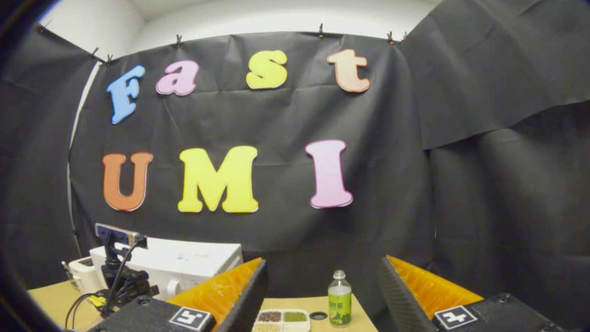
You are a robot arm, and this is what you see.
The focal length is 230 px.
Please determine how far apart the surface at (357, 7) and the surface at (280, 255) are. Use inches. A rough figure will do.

78 in

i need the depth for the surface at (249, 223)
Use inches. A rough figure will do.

34 in

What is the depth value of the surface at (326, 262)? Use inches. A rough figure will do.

32 in

